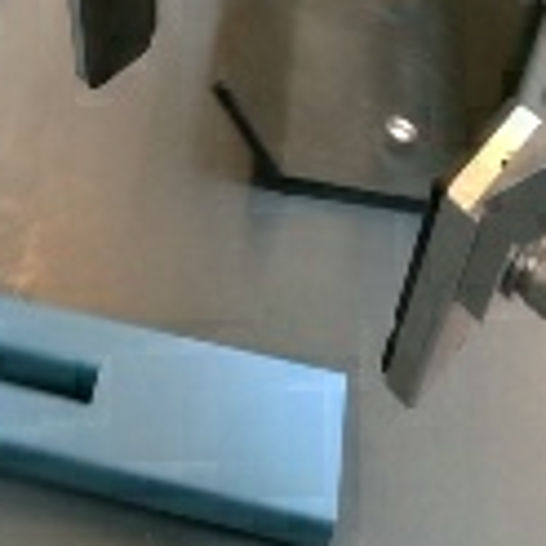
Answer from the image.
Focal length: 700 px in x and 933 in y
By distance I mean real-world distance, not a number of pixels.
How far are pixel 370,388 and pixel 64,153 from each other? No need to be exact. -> ~14 centimeters
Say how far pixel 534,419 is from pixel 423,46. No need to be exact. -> ~14 centimeters
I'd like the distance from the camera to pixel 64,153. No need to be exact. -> ~28 centimeters
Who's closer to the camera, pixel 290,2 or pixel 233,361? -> Pixel 233,361
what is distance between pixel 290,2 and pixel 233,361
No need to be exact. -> ~16 centimeters
